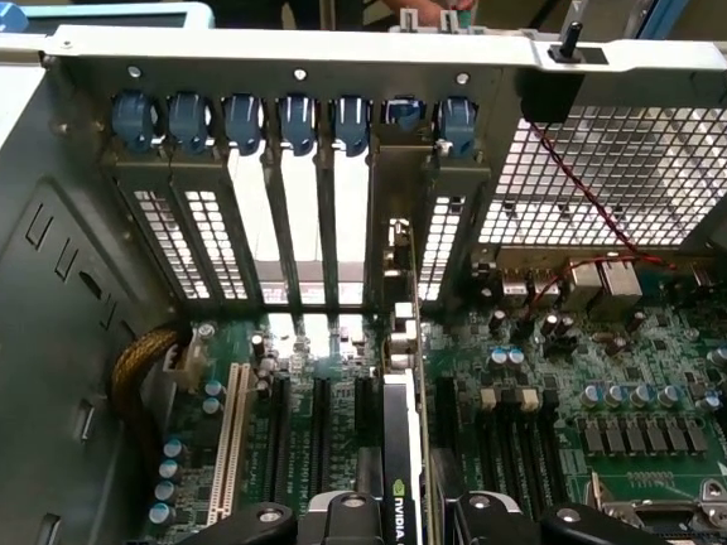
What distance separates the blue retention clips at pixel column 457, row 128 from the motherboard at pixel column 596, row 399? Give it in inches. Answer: approx 6 inches
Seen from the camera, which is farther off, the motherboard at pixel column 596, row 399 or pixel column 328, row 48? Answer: The motherboard at pixel column 596, row 399, by depth.
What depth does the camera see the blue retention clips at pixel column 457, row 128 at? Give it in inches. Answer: About 7 inches from the camera.
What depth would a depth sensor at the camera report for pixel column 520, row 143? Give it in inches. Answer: 8 inches from the camera.
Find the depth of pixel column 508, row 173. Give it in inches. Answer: Depth: 9 inches.
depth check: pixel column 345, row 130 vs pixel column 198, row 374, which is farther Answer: It's pixel column 198, row 374.
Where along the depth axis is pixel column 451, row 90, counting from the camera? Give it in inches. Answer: I'd estimate 7 inches.
